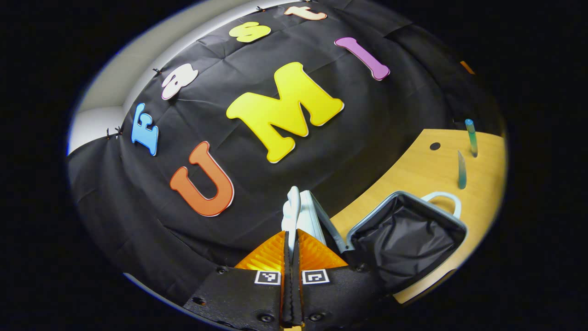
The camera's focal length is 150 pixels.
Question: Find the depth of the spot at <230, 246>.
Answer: 55.6 centimeters

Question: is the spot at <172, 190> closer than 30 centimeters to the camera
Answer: No

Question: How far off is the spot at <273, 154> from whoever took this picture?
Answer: 49.2 centimeters

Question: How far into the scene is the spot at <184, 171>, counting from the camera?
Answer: 49.9 centimeters

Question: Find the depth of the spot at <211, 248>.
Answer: 55.0 centimeters

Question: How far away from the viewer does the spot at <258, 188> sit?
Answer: 51.2 centimeters

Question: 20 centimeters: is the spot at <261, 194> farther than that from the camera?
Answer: Yes

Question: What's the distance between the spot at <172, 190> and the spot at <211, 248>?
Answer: 38.0 centimeters

